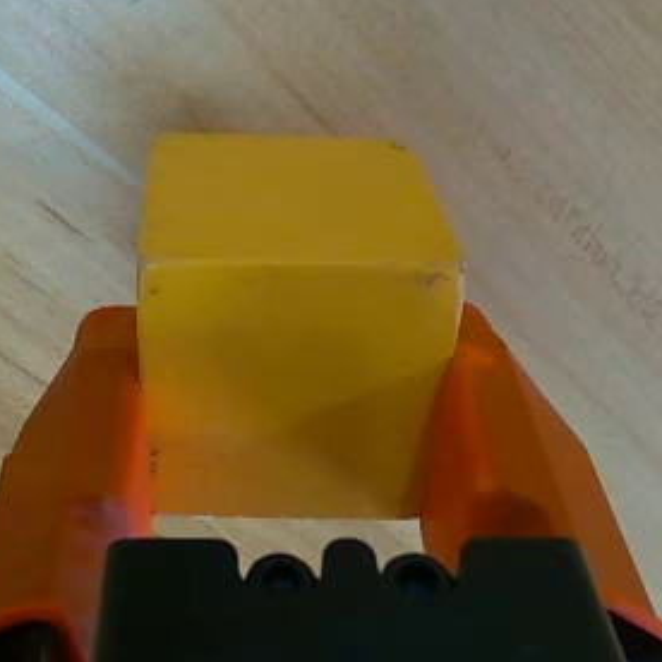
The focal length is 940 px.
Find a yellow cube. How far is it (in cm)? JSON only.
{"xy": [298, 308], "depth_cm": 11.7}
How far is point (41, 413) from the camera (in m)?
0.116
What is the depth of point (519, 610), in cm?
7.5
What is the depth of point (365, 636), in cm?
7.3
